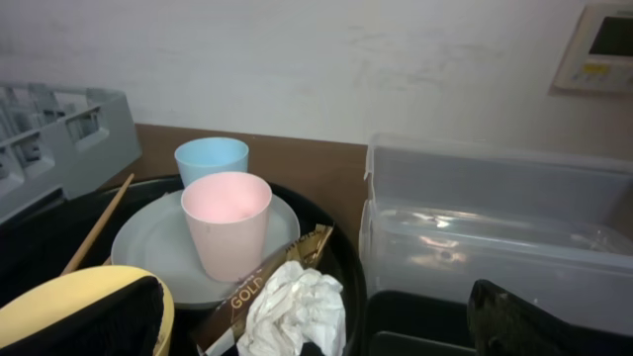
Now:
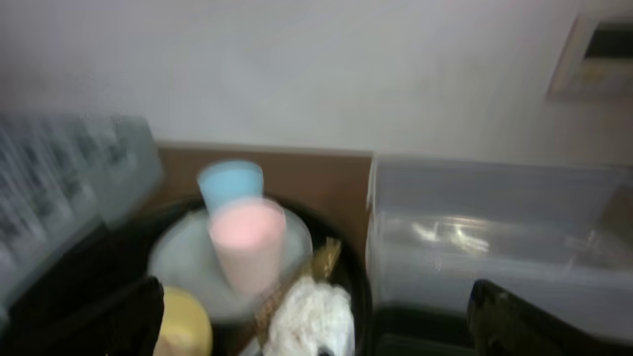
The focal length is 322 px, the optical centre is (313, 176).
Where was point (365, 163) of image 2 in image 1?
[361, 151]
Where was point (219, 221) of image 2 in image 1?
[194, 193]
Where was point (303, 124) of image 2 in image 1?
[294, 110]
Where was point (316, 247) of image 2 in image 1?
[305, 233]
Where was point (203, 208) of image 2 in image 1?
[179, 185]
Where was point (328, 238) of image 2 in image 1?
[318, 225]
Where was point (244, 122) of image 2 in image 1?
[232, 105]
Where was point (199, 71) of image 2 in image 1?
[186, 47]
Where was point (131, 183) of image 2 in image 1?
[101, 158]
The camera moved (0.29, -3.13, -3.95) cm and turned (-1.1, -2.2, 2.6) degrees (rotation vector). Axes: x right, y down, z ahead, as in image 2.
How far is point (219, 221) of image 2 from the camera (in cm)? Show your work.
Match in image 1: (194, 193)
Lens distortion: small
Without the rotation = (194, 193) rotated by (1.1, 2.2, -2.6) degrees = (209, 192)
Disparity in y = 192 - 221 = -29 px
Pixels from centre = 192 - 176 = 16 px
Depth = (focal length × move down - pixels from centre × move ahead) / disparity = (322 × (-3.13) - 16 × (-3.95)) / (-29) = (-1007.86 - (-63.2)) / (-29) = -944.66 / (-29) = 32.6 cm
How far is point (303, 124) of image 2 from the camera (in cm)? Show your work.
Match in image 1: (294, 110)
Lens distortion: small
Without the rotation = (294, 110) rotated by (1.1, 2.2, -2.6) degrees = (303, 104)
Disparity in y = 104 - 124 = -20 px
Pixels from centre = 104 - 176 = -72 px
Depth = (focal length × move down - pixels from centre × move ahead) / disparity = (322 × (-3.13) - (-72) × (-3.95)) / (-20) = (-1007.86 - 284.4) / (-20) = -1292.26 / (-20) = 64.6 cm
